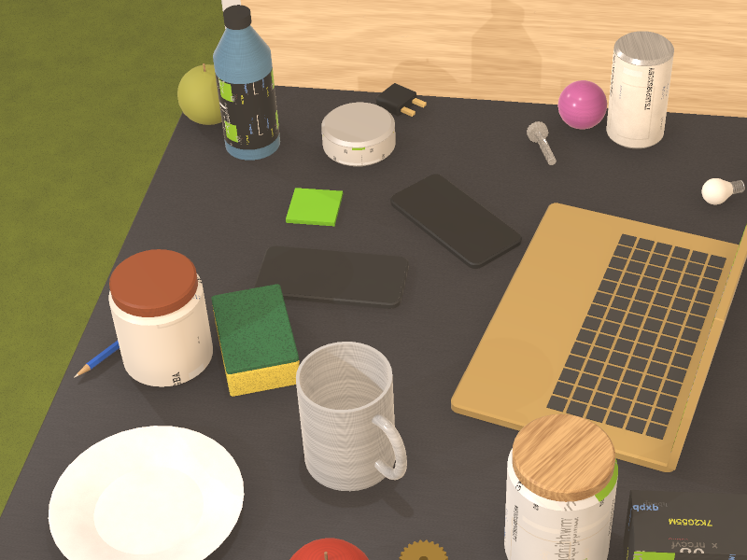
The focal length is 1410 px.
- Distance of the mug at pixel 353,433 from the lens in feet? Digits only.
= 4.0
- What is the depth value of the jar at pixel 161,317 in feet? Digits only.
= 4.3
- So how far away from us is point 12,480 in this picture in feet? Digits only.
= 8.2
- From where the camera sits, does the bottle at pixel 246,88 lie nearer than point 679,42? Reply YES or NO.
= YES
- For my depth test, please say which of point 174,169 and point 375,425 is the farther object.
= point 174,169
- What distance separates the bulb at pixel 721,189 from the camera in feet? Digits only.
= 5.0
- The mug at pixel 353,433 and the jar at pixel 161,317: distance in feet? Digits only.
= 0.7
